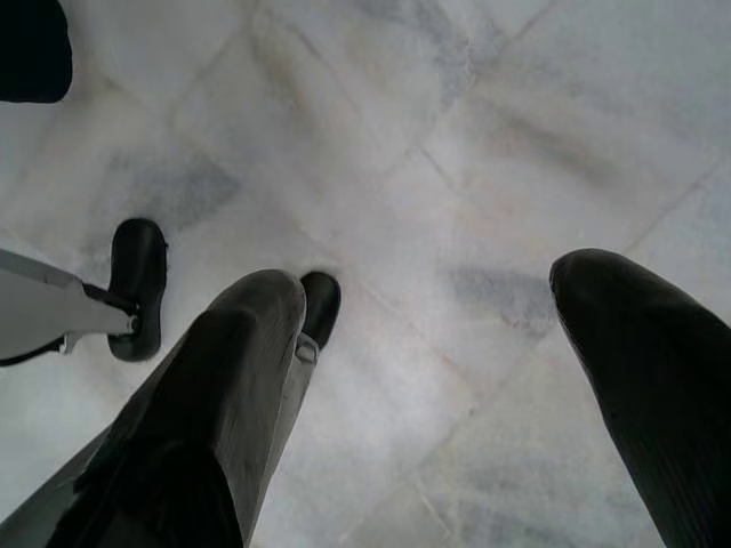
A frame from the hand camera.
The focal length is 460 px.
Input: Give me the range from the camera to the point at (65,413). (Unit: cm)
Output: 63.7
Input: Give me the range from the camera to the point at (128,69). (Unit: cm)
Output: 59.8
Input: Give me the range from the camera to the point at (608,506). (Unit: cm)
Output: 65.3
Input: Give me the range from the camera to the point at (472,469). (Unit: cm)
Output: 64.3
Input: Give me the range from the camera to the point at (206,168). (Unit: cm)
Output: 61.1
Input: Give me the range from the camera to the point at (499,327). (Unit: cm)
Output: 62.8
